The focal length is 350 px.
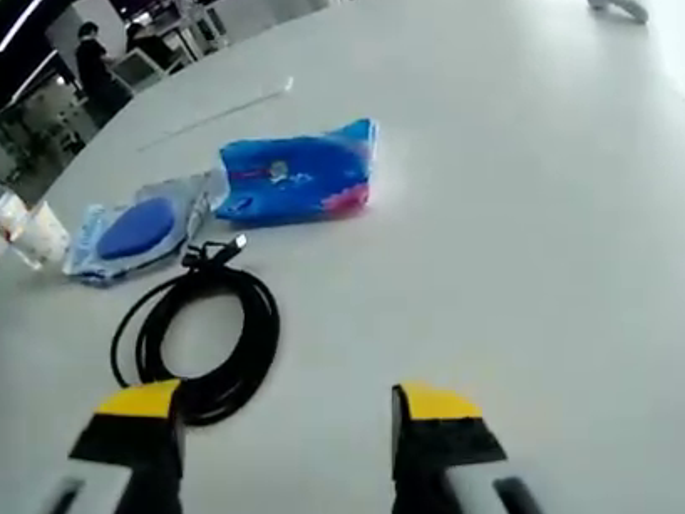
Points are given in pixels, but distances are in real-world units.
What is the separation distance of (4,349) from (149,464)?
1.462ft

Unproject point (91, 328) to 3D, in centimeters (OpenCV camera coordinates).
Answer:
(-21.8, 6.9, 24.9)

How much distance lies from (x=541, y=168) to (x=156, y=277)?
12.10 inches

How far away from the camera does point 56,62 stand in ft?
11.931

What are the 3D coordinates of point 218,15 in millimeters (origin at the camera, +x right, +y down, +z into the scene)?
(-511, -1078, 1223)

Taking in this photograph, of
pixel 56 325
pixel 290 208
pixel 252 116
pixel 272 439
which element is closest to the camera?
pixel 272 439

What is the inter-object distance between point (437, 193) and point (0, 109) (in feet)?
21.254

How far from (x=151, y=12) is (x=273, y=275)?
3850mm

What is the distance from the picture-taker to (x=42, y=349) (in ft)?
0.833

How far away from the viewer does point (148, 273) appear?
0.890 ft

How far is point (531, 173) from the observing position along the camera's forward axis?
208 millimetres

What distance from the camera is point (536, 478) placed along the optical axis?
10.6 centimetres

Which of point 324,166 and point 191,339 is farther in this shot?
point 324,166

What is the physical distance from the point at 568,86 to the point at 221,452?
0.391 meters

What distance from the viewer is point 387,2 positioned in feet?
2.118

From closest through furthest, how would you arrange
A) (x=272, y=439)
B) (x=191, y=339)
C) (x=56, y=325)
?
(x=272, y=439) < (x=191, y=339) < (x=56, y=325)

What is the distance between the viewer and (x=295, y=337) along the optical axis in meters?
0.190

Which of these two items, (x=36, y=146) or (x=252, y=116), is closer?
(x=252, y=116)

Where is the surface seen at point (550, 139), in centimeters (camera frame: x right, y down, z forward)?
(16.0, -8.2, 22.0)

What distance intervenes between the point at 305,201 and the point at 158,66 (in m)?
2.888

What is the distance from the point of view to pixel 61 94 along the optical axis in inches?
142.05

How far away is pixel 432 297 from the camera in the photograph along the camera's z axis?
17.9cm
